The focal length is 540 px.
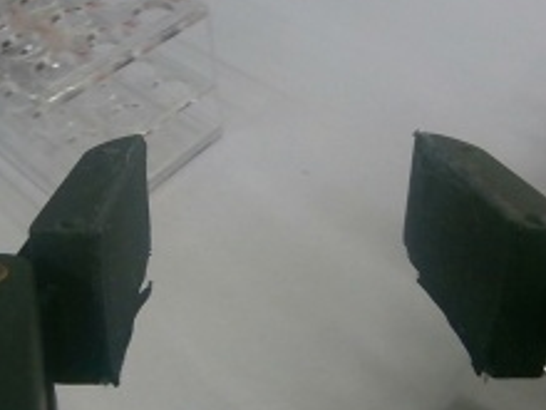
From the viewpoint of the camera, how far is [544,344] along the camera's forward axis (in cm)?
8.2

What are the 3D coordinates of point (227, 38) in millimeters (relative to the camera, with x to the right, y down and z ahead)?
(-28, -101, 322)

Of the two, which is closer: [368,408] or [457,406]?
[457,406]

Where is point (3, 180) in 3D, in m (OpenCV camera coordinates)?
(-0.130, -0.012, 0.251)

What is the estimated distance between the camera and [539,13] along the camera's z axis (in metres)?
0.33

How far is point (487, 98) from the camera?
28.3 centimetres

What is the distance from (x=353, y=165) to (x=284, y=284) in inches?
2.83

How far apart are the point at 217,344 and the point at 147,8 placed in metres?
0.14

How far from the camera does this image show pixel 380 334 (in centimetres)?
20.1

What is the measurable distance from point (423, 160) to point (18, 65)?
0.532 feet

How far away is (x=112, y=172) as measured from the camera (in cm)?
8.7

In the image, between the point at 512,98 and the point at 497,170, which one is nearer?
the point at 497,170

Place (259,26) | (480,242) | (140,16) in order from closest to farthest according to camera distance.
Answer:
(480,242)
(140,16)
(259,26)

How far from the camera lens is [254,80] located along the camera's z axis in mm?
295

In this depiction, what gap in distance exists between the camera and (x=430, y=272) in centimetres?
9.8

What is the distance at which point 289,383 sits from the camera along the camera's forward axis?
190 millimetres

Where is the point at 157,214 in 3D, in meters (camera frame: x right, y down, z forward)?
(-0.052, 0.004, 0.238)

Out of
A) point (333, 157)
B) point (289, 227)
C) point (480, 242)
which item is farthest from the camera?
point (333, 157)

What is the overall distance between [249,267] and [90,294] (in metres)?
0.15

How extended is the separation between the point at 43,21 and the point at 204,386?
15.7 cm

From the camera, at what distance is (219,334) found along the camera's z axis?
0.661 feet

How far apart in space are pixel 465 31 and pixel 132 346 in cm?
25.8
